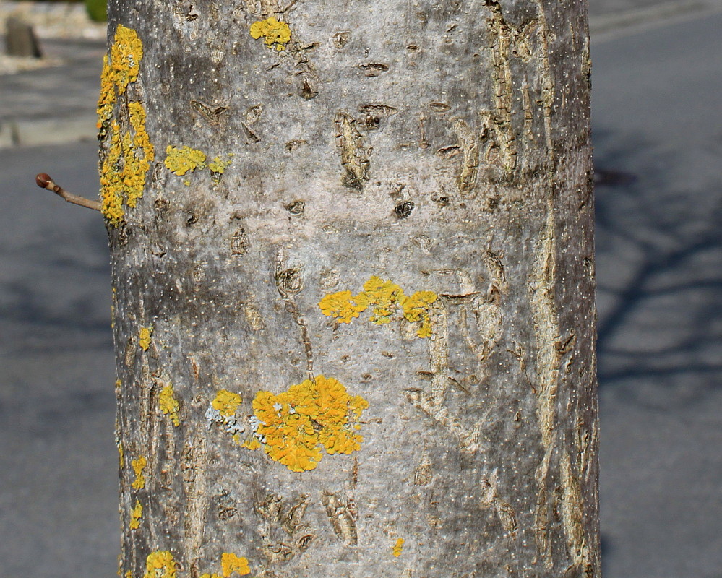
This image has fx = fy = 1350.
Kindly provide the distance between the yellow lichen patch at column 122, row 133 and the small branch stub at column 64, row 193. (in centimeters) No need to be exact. 8 centimetres
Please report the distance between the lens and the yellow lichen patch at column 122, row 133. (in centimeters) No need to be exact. 57 centimetres
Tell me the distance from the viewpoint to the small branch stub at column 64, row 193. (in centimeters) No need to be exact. 63 centimetres
